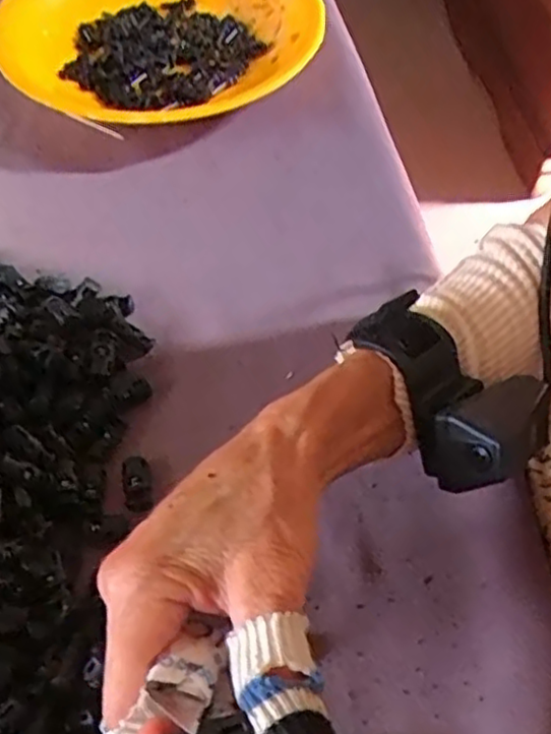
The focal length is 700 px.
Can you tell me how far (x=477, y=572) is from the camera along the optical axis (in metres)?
0.332

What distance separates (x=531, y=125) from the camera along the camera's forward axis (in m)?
1.275

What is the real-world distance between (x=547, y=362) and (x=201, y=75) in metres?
0.375

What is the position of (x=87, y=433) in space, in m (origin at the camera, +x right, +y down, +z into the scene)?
(-0.100, 0.036, 0.374)

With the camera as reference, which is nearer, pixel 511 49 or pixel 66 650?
pixel 66 650

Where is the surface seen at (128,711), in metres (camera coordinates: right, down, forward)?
(-0.043, 0.102, 0.200)

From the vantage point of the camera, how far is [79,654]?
0.298 meters

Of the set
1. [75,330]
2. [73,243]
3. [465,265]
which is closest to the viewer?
[465,265]

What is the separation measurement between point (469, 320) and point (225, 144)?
0.958 ft

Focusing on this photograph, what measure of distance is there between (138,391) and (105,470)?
0.051 metres

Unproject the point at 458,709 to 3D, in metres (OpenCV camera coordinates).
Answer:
(0.081, 0.152, 0.298)

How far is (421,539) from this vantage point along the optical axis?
34.7 centimetres

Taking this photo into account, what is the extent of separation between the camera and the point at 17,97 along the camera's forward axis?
545 mm

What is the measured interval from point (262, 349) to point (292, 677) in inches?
9.91

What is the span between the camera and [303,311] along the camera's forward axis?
0.442 m

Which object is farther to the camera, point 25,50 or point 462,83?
point 462,83

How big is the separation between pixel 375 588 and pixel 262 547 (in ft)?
0.456

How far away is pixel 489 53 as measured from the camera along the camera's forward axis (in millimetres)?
1293

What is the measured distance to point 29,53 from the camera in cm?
55.5

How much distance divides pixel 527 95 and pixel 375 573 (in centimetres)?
117.6

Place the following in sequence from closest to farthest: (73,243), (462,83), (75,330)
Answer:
1. (75,330)
2. (73,243)
3. (462,83)

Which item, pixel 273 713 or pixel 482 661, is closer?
pixel 273 713

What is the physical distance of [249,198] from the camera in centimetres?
50.7
